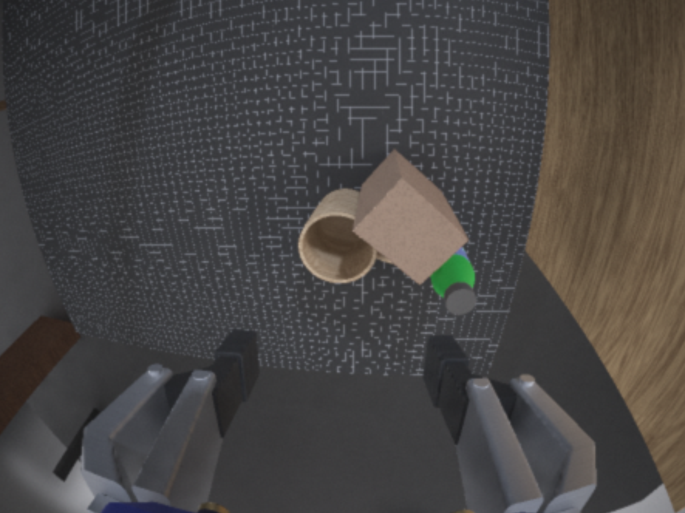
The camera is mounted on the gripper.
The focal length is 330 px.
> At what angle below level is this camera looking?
about 62 deg
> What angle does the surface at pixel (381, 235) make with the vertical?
about 90 deg
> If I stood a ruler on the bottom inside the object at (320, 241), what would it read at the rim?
about 8.6cm
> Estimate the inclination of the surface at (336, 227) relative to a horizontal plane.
about 1 deg
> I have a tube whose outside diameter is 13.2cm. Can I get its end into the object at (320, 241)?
no
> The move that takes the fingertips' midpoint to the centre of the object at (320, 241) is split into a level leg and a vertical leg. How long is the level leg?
about 6.7cm
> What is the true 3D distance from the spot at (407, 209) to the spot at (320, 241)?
about 16.7cm
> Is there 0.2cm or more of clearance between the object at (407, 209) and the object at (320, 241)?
yes
